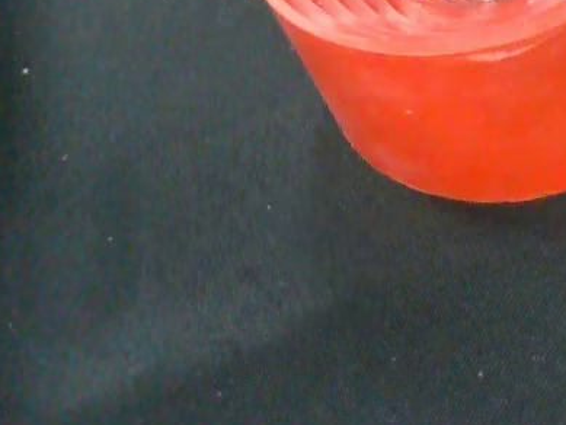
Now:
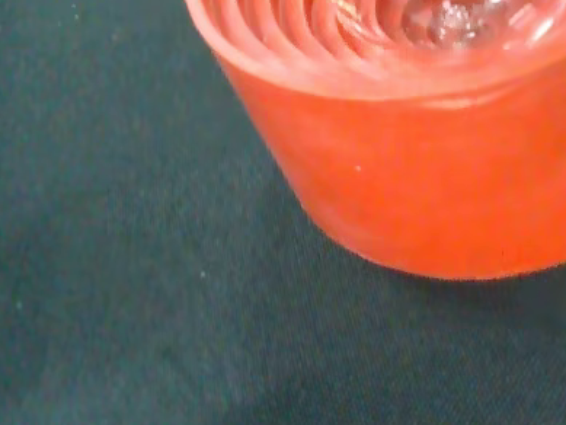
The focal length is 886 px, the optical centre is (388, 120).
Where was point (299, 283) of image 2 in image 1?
[354, 211]
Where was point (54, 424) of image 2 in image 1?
[153, 336]
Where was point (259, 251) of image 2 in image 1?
[317, 185]
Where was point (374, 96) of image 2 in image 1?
[426, 51]
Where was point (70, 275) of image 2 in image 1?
[151, 212]
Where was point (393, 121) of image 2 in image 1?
[441, 71]
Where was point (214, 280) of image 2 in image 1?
[279, 211]
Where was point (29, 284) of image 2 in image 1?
[115, 221]
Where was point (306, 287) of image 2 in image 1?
[361, 214]
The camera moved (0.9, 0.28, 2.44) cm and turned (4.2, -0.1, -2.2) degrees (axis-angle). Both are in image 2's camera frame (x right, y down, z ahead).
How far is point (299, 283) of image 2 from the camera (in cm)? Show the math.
In image 1: (354, 211)
Lens distortion: small
Without the rotation = (354, 211) rotated by (-4.2, 0.1, 2.2) degrees = (350, 276)
Parallax in x = 350 - 299 = 51 px
Pixels from centre = 350 - 388 = -38 px
Depth = (focal length × move right - pixels from centre × move ahead) / parallax = (886 × 0.9 - (-38) × 2.44) / 51 = (797.4 - (-92.72)) / 51 = 890.12 / 51 = 17.5 cm
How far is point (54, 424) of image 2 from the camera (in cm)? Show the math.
In image 1: (153, 336)
Lens distortion: small
Without the rotation = (153, 336) rotated by (-4.2, 0.1, 2.2) degrees = (140, 397)
Parallax in x = 140 - 54 = 86 px
Pixels from centre = 140 - 388 = -248 px
Depth = (focal length × move right - pixels from centre × move ahead) / parallax = (886 × 0.9 - (-248) × 2.44) / 86 = (797.4 - (-605.12)) / 86 = 1402.52 / 86 = 16.3 cm
